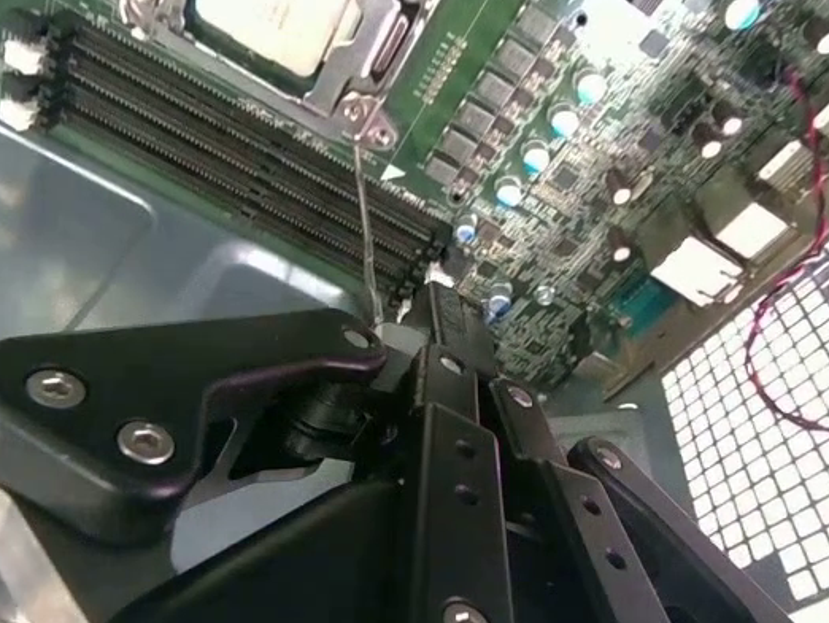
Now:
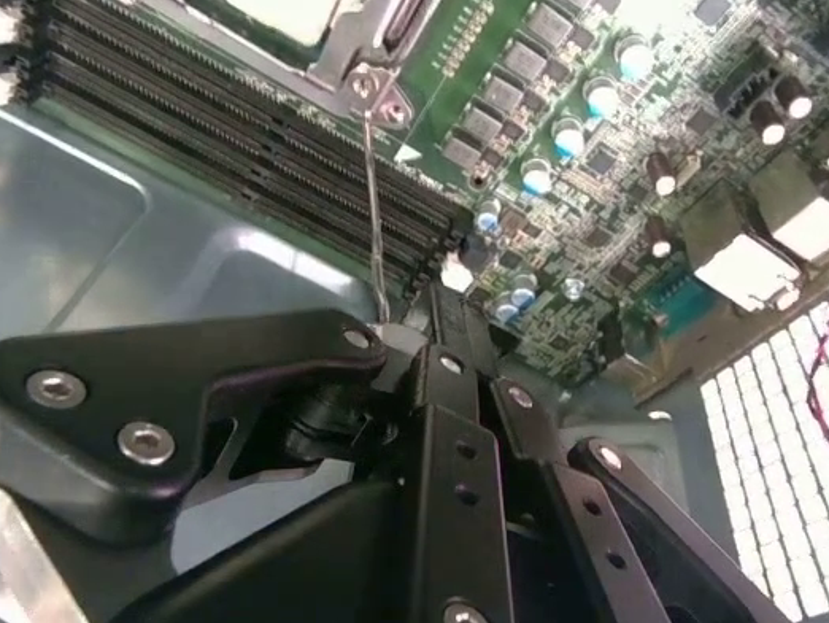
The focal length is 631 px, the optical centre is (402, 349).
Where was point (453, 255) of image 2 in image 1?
[435, 264]
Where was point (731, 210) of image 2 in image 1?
[681, 219]
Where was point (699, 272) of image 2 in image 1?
[655, 272]
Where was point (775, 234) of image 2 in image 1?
[718, 236]
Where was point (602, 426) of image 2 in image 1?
[575, 418]
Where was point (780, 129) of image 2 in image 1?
[717, 145]
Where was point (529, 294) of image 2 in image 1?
[505, 301]
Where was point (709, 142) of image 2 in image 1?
[659, 159]
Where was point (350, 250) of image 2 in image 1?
[340, 262]
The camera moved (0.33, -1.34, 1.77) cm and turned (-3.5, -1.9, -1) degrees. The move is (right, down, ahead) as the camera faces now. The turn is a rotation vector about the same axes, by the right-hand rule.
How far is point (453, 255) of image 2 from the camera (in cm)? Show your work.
Same point in image 1: (435, 264)
Lens distortion: small
Corrected for the turn = (435, 264) rotated by (3.5, 1.9, 1) degrees = (458, 225)
Shift in y = 225 - 255 = -30 px
Pixels from centre = 225 - 349 = -124 px
Depth = (focal length × move down - pixels from centre × move ahead) / shift = (631 × (-1.34) - (-124) × 1.77) / (-30) = (-845.54 - (-219.48)) / (-30) = -626.06 / (-30) = 20.9 cm
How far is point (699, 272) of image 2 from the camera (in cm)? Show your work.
Same point in image 1: (655, 272)
Lens distortion: small
Corrected for the turn = (655, 272) rotated by (3.5, 1.9, 1) degrees = (684, 236)
Shift in y = 236 - 272 = -36 px
Pixels from centre = 236 - 349 = -113 px
Depth = (focal length × move down - pixels from centre × move ahead) / shift = (631 × (-1.34) - (-113) × 1.77) / (-36) = (-845.54 - (-200.01)) / (-36) = -645.53 / (-36) = 17.9 cm
